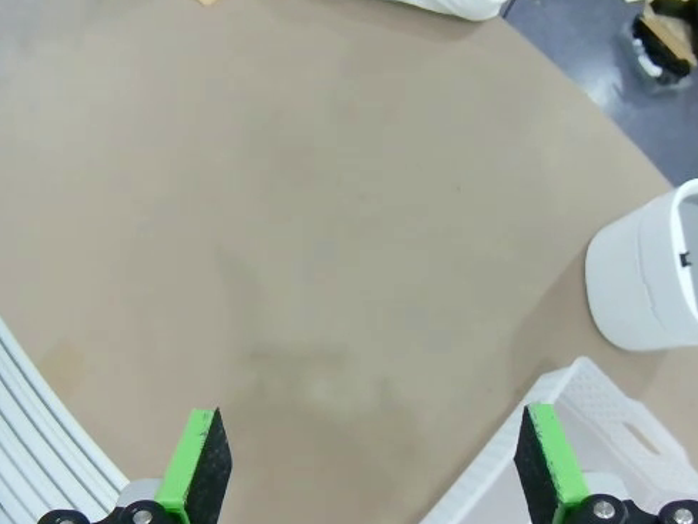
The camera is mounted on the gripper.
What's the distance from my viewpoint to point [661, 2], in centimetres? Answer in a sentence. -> Its depth is about 164.0 cm.
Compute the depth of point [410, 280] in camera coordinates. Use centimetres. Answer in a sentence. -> Its depth is about 44.9 cm.
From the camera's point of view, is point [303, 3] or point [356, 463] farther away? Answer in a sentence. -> Point [303, 3] sits farther back.
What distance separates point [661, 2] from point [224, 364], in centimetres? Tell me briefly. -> Looks like 215.0 cm.
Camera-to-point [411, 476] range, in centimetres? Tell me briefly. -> Looks like 41.0 cm.
